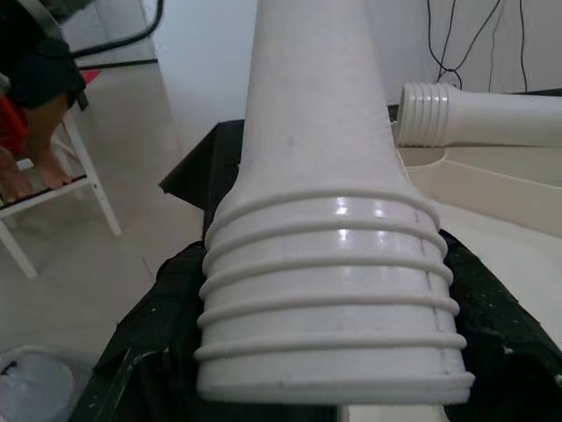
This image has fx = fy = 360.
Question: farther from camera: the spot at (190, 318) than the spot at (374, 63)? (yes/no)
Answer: No.

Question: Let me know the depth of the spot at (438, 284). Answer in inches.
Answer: 2.5 inches.

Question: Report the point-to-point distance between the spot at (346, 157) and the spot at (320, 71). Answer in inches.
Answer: 1.0 inches.

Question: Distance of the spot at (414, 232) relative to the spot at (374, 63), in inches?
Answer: 1.9 inches.

